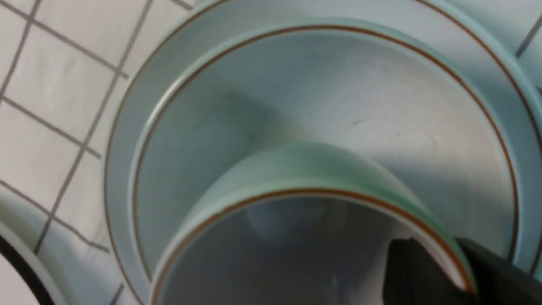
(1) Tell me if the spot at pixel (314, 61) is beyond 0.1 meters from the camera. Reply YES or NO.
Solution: YES.
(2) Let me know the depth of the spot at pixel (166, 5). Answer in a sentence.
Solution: Along the camera's viewing axis, the spot at pixel (166, 5) is 0.185 meters out.
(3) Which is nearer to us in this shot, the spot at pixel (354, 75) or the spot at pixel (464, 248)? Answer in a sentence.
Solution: When the spot at pixel (354, 75) and the spot at pixel (464, 248) are compared by distance to the camera, the closer is the spot at pixel (464, 248).
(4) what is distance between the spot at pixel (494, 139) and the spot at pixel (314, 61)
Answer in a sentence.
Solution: As the crow flies, the spot at pixel (494, 139) to the spot at pixel (314, 61) is 0.074 meters.
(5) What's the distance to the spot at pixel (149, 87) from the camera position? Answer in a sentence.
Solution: The scene depth at the spot at pixel (149, 87) is 0.176 meters.
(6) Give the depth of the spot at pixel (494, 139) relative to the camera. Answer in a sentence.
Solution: The spot at pixel (494, 139) appears at a camera distance of 0.163 meters.
